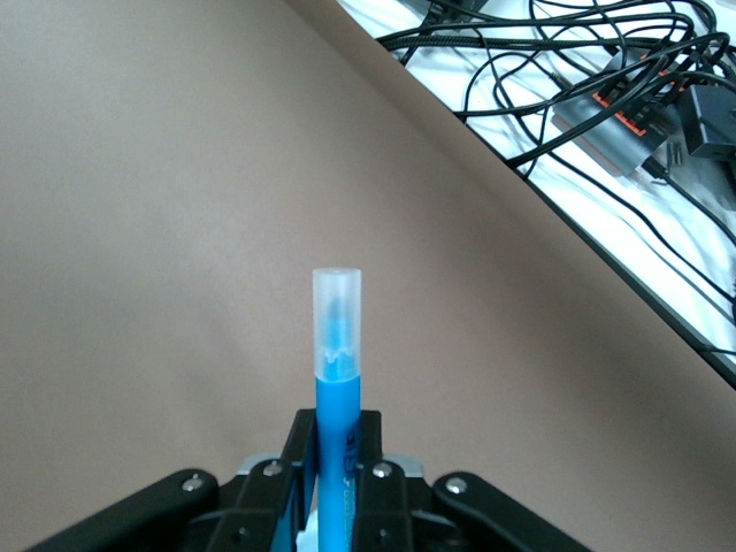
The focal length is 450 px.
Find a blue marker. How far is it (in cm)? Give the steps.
Pixel: (336, 284)
Opposite edges: (316, 409), (359, 409)
Span in pixels = 359 - 316 = 43 px
True span ≈ 1.4 cm
Depth = focal length · true span / span in pixels = 450 · 1.4 / 43 = 14.7 cm
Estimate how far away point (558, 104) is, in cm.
40.3
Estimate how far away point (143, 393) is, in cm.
30.2
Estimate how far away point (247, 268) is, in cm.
33.9
